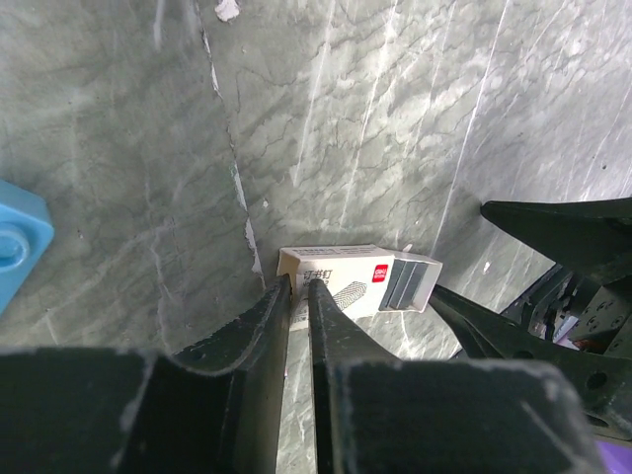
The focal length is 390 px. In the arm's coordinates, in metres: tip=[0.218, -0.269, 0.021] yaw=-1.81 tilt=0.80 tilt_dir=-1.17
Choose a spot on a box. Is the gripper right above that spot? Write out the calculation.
Box: at (354, 272)
Where the gripper would land: (299, 285)
Offset right in the image ≈ 0.025 m
Offset up in the image ≈ -0.001 m
Image right, in the arm's axes = (cos(yaw), sin(yaw)) = (cos(-1.81), sin(-1.81)) = (-0.237, -0.972)
Image up, in the arm's axes = (-sin(yaw), cos(yaw)) = (0.972, -0.237)
Move = offset right × image right + offset up × image up = 0.025 × (-0.237, -0.972) + (-0.001) × (0.972, -0.237) = (-0.007, -0.024) m
New position = tip + move = (0.218, -0.269) + (-0.007, -0.024) = (0.211, -0.293) m
Length of the move = √((-0.007)² + (-0.024)²) = 0.025 m
Lined up (within 0.02 m)? 0.025 ≥ 0.02, so no
